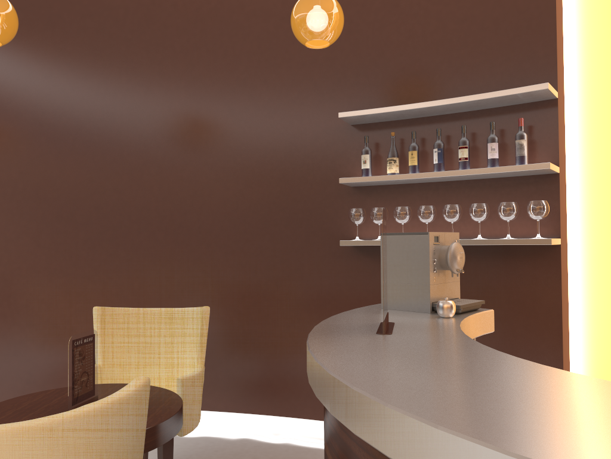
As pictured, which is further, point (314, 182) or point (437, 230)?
point (314, 182)

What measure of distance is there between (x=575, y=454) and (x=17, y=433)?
1.16 meters

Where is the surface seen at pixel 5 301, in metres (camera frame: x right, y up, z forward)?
(-2.44, -0.58, 4.30)

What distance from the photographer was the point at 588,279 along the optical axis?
374 cm

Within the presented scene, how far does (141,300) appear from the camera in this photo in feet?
13.8

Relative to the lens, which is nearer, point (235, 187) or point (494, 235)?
point (494, 235)

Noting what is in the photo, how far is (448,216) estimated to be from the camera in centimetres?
332

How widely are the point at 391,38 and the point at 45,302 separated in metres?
3.38

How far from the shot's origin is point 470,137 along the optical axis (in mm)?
3433

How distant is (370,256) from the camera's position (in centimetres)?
374

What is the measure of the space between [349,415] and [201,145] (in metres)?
3.34

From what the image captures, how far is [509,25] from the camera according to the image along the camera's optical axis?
3310 millimetres

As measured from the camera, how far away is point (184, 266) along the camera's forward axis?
4.17 metres

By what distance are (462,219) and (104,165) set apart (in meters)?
2.81

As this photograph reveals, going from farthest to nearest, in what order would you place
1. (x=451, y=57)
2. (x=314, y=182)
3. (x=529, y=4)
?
(x=314, y=182), (x=451, y=57), (x=529, y=4)

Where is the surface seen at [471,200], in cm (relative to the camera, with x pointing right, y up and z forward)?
(107, 19, 343)

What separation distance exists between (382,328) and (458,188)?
6.22ft

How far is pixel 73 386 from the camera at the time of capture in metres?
2.24

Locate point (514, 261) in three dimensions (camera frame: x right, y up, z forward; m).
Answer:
(1.29, -0.20, 3.27)

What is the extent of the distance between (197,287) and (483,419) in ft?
11.3

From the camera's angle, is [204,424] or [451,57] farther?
[204,424]

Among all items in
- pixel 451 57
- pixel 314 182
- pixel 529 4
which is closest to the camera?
pixel 529 4

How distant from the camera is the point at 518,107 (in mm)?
3273
